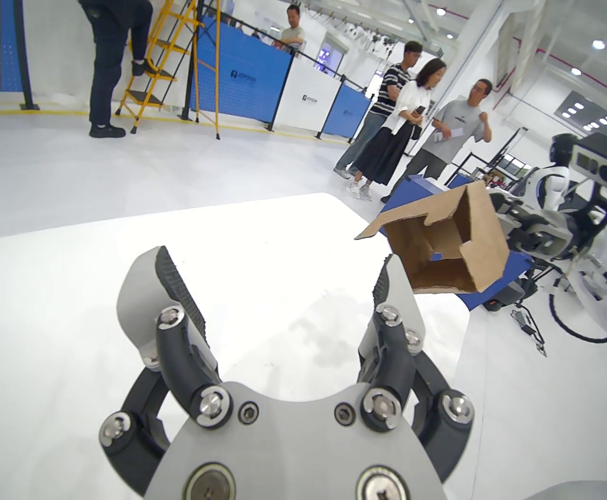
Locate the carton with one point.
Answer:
(450,245)

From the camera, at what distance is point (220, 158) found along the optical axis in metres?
2.22

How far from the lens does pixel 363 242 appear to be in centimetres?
67.1

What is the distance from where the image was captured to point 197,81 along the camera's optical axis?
7.667 feet

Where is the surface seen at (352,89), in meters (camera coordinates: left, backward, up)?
(-1.070, -4.099, 3.088)

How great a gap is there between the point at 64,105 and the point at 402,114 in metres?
3.19

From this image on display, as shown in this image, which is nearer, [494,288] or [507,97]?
[494,288]

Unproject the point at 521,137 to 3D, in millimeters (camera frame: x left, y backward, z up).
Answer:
(-4533, -4172, 2375)

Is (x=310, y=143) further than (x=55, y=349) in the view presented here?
Yes

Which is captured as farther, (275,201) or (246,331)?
(275,201)

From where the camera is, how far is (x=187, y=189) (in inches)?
65.07

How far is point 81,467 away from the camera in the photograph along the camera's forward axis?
172 millimetres

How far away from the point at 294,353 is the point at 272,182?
7.095 ft

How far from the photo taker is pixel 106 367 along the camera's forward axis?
235 millimetres

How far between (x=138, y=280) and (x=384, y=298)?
9.7 centimetres

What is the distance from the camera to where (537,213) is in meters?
0.25

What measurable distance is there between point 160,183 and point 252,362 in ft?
5.53

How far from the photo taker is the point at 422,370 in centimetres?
8.2
